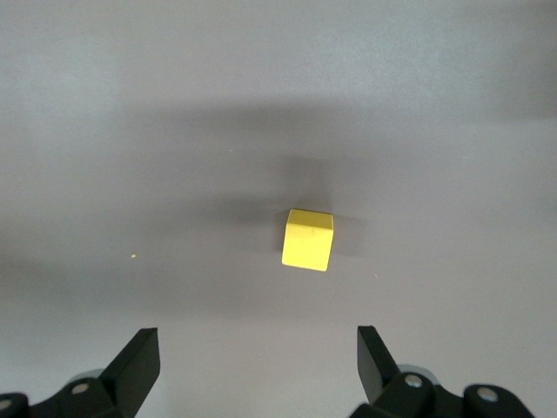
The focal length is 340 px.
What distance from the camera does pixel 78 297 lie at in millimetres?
483

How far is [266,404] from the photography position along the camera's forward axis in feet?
1.66

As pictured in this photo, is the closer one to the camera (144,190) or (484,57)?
(484,57)

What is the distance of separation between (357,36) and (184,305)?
1.289ft

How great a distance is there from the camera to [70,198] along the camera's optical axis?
17.02 inches

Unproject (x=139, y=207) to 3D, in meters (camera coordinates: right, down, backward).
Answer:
(-0.178, -0.003, -0.425)

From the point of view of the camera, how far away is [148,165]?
0.41m

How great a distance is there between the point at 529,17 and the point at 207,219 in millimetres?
391

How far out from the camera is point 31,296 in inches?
19.43

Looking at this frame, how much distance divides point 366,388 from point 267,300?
32.3 cm

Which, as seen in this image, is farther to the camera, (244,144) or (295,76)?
(244,144)

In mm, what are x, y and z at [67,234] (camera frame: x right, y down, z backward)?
(-288, 33, -451)

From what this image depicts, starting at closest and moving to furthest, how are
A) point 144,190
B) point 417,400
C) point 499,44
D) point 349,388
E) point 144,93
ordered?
point 417,400, point 499,44, point 144,93, point 144,190, point 349,388

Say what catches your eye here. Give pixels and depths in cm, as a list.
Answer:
- block [309, 241]: 35.8 cm

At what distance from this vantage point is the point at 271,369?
483 millimetres

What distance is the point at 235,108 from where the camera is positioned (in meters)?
0.37

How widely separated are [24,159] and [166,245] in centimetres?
20.8

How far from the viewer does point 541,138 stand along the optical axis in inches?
13.52
